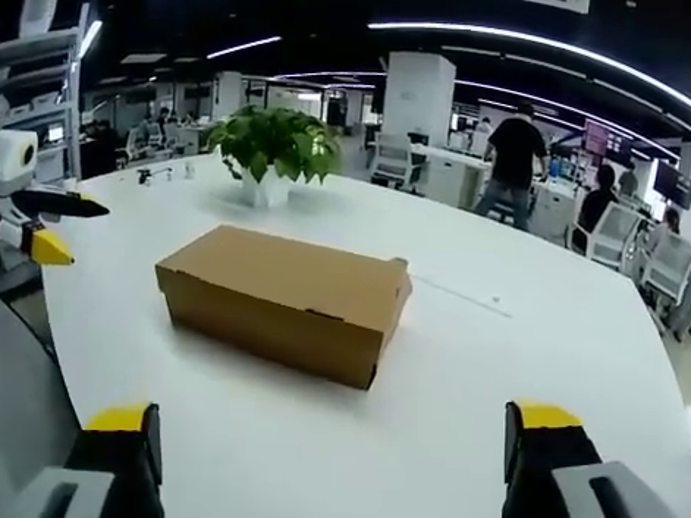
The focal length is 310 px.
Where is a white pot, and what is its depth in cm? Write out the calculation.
Pixel: (269, 192)
Endpoints: (242, 187), (289, 187)
Size in pixels = 289 - 242 = 47 px
Physical size: about 13.8 cm
Depth = focal length * physical size / size in pixels = 310 * 13.8 / 47 = 91.0 cm
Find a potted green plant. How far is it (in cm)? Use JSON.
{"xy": [269, 146], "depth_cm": 74.1}
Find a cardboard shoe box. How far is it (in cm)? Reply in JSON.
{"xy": [311, 307], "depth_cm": 30.8}
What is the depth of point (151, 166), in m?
1.443
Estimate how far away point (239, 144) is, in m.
0.738
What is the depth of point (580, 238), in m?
1.920
